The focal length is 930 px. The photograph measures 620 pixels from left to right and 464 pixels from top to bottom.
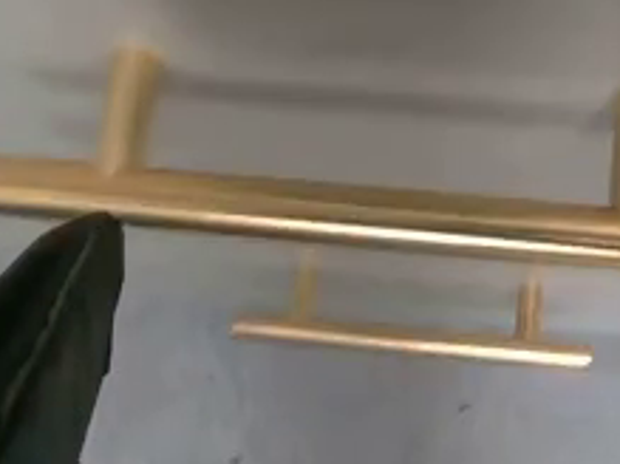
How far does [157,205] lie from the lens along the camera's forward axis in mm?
189

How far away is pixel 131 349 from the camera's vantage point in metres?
0.602

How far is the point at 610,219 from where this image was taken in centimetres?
17.5

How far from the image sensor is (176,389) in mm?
593

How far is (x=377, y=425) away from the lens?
0.570 m

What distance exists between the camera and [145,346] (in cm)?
60.2

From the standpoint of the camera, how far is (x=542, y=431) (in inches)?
21.82
